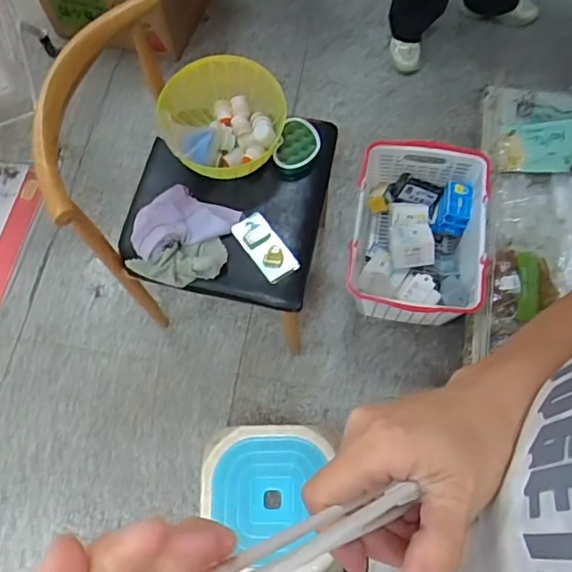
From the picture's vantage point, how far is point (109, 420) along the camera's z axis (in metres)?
1.402

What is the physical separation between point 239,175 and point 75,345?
0.716m

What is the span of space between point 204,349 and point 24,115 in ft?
2.946

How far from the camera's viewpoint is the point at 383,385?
1397 mm

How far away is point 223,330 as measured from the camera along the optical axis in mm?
1498

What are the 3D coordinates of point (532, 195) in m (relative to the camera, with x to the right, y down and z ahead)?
(0.565, -0.206, 1.280)

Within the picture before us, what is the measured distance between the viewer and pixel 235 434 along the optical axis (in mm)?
1056

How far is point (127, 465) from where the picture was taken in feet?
4.453

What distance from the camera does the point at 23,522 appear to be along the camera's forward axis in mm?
1317

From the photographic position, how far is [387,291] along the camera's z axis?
4.470ft

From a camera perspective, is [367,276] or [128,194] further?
[128,194]

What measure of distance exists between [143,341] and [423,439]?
1.310 m

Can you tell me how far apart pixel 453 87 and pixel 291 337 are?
86.2 cm

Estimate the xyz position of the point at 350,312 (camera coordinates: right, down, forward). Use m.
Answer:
(0.170, 0.071, 1.470)

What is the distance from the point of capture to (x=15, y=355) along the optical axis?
1.480 metres

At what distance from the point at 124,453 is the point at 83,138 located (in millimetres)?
1012

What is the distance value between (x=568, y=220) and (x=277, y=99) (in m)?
0.710

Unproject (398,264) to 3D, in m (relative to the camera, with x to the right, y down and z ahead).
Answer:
(0.269, -0.052, 1.340)

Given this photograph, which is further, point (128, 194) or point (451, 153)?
point (128, 194)

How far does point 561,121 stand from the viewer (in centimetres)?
127.0

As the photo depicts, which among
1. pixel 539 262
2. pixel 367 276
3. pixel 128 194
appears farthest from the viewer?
pixel 128 194

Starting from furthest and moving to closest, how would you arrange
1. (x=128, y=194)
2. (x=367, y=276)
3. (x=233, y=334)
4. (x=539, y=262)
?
(x=128, y=194)
(x=233, y=334)
(x=367, y=276)
(x=539, y=262)

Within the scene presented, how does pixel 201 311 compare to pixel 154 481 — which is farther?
pixel 201 311
